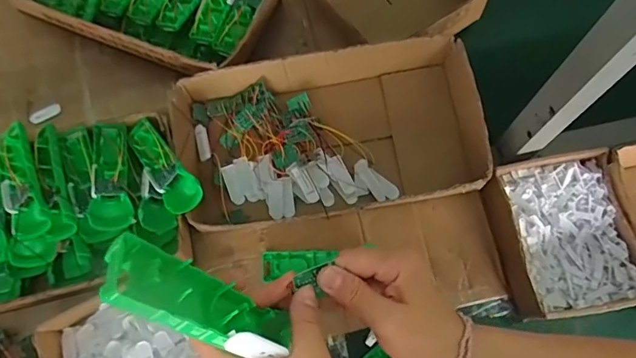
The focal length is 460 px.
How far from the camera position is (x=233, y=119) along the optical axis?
69.5cm

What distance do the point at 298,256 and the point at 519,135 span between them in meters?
0.347

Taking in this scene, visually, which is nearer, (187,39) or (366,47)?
(366,47)

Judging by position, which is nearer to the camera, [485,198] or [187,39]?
[485,198]

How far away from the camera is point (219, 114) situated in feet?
2.333

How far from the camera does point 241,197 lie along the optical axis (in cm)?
67.9

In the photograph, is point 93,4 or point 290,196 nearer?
point 290,196

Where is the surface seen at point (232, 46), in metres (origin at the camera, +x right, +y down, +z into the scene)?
(-0.134, -0.208, 0.721)

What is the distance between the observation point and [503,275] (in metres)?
0.646

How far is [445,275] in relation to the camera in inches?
26.02

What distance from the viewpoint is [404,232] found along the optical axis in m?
0.684

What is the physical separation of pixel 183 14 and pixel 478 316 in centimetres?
64.6

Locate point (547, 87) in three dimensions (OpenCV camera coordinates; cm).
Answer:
(26.7, -10.6, 53.6)

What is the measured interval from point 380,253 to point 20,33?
2.663ft

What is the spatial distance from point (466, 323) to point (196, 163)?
0.483 m

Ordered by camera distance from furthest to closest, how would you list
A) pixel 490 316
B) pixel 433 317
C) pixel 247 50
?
pixel 247 50
pixel 490 316
pixel 433 317

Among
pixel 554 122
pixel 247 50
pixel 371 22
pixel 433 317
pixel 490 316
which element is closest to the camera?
pixel 433 317

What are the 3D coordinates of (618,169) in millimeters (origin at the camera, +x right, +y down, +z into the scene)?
(406, -13, 622)

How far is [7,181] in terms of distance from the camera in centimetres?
59.1

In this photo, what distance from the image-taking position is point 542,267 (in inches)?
25.01

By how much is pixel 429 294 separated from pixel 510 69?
26.18 inches

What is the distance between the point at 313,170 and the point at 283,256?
130 mm

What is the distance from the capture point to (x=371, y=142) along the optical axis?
0.711 metres
